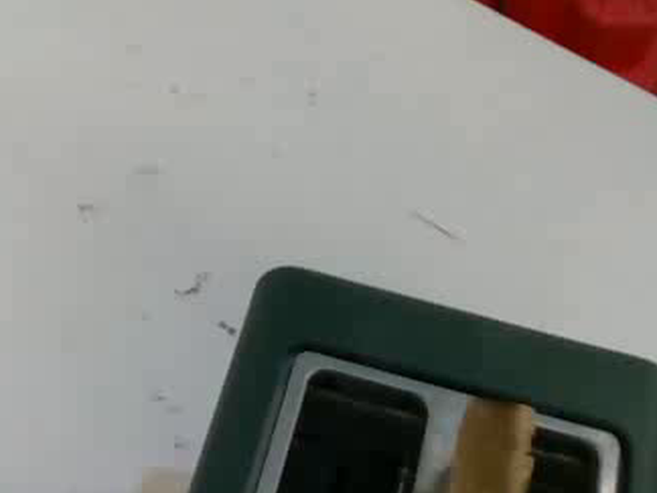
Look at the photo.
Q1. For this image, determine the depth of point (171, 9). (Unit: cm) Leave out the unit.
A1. 67.9

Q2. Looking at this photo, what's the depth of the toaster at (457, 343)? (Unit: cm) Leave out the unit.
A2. 34.1

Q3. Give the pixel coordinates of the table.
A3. (63, 138)

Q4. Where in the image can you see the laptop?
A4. Not in this picture

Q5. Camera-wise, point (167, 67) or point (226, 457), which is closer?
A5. point (226, 457)

